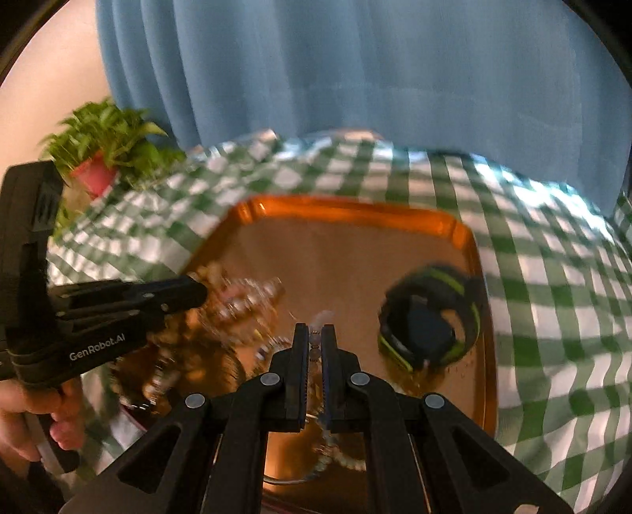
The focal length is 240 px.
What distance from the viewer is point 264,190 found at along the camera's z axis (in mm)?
296

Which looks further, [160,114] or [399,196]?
[160,114]

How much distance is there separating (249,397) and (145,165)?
2.000ft

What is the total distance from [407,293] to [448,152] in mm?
327

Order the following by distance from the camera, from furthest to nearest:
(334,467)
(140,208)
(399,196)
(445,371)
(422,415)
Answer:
(140,208) → (399,196) → (445,371) → (334,467) → (422,415)

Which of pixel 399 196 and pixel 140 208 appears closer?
pixel 399 196

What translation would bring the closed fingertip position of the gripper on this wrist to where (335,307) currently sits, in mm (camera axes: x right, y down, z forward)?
(14, -8, 45)

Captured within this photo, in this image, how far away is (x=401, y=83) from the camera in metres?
0.25

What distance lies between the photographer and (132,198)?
1.316 feet

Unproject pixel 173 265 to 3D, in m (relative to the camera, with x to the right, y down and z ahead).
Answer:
(-0.144, -0.003, 0.217)

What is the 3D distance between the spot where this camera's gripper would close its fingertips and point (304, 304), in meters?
0.05

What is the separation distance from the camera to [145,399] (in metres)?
0.12

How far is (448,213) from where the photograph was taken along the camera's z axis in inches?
8.98

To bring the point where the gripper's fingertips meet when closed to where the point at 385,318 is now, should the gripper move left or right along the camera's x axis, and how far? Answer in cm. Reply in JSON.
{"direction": "right", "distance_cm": 4.3}

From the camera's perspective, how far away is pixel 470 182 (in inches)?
10.49

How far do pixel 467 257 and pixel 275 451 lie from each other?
0.21 m

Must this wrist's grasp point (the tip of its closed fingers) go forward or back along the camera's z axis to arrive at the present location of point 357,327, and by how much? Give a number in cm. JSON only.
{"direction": "forward", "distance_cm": 3.1}

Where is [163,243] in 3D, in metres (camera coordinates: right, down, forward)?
(-0.170, -0.028, 0.235)

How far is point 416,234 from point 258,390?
201 millimetres

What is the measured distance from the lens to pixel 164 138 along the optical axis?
448mm

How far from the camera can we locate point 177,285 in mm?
150

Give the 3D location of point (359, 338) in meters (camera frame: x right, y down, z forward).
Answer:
(0.029, 0.046, 0.154)

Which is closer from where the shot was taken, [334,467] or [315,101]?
[334,467]

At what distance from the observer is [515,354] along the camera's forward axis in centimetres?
11.8

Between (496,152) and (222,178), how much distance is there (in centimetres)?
43.6

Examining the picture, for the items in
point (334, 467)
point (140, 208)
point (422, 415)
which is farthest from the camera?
point (140, 208)

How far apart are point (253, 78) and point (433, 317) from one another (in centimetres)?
50.8
